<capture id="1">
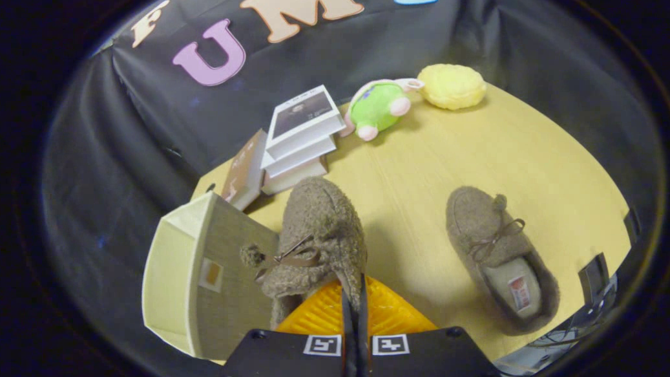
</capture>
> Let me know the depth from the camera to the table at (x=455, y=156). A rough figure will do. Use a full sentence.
From the lens, the table at (x=455, y=156) is about 34 centimeters away.
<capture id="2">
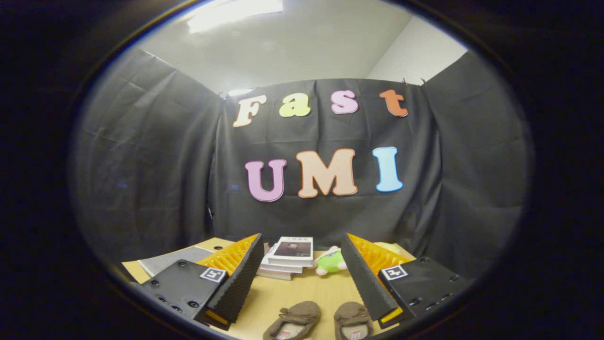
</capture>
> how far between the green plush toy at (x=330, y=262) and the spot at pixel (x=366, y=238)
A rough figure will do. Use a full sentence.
From the green plush toy at (x=330, y=262) to the spot at pixel (x=366, y=238) it is 44 centimeters.
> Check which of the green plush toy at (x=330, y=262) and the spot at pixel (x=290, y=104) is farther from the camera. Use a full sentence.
Of the pair the green plush toy at (x=330, y=262) and the spot at pixel (x=290, y=104), the one farther out is the spot at pixel (x=290, y=104).
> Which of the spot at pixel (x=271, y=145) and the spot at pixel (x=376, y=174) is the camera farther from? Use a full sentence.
Of the spot at pixel (x=271, y=145) and the spot at pixel (x=376, y=174), the camera is farther from the spot at pixel (x=271, y=145).
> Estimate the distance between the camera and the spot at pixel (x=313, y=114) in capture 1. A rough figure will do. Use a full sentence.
The spot at pixel (x=313, y=114) in capture 1 appears at a camera distance of 43 centimeters.
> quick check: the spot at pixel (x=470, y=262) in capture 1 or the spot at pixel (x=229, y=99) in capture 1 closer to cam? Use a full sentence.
Of the spot at pixel (x=470, y=262) in capture 1 and the spot at pixel (x=229, y=99) in capture 1, nearest the camera position is the spot at pixel (x=470, y=262) in capture 1.
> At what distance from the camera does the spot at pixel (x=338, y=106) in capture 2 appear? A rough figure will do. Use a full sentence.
Measured from the camera, the spot at pixel (x=338, y=106) in capture 2 is 101 centimeters away.
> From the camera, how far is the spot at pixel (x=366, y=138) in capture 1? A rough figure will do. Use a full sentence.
The spot at pixel (x=366, y=138) in capture 1 appears at a camera distance of 43 centimeters.
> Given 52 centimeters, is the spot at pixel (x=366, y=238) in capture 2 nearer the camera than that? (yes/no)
no
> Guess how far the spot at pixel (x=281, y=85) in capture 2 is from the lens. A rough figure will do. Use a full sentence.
The distance between the camera and the spot at pixel (x=281, y=85) in capture 2 comes out to 114 centimeters.
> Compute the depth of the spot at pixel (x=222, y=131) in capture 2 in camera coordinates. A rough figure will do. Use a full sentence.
The spot at pixel (x=222, y=131) in capture 2 lies at roughly 114 centimeters from the camera.
